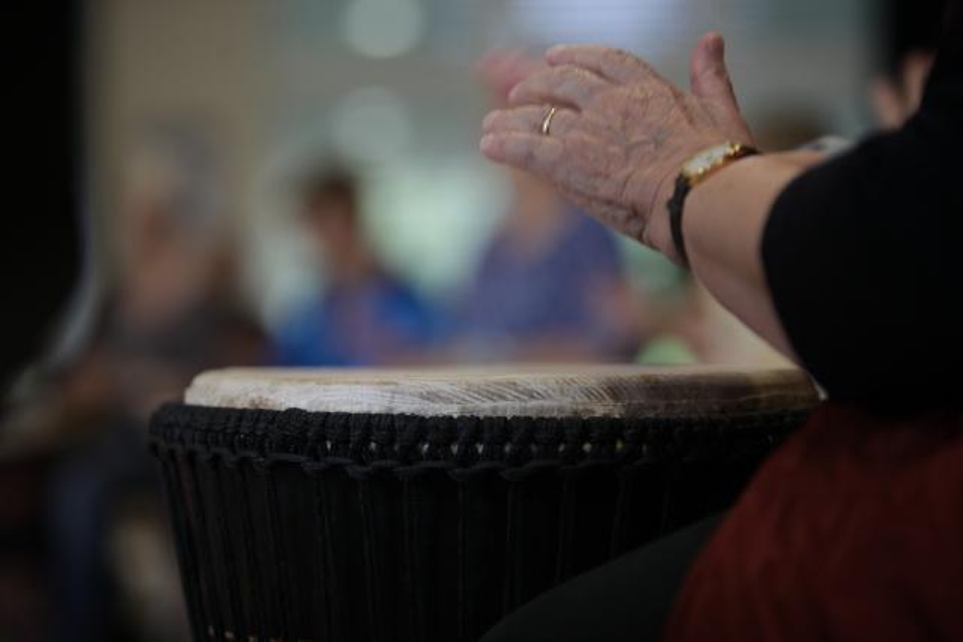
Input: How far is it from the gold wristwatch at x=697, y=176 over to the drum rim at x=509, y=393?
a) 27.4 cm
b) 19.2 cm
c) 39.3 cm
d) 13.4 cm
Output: b)
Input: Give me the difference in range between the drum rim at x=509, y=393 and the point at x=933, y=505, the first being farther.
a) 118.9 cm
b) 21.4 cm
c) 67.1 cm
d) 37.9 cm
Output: b)
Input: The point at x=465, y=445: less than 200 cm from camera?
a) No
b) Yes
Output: b)
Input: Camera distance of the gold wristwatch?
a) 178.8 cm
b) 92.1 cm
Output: b)
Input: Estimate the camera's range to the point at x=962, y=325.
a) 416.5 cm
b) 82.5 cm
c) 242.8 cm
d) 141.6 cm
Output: b)
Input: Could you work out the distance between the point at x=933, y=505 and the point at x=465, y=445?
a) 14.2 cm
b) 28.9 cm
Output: b)
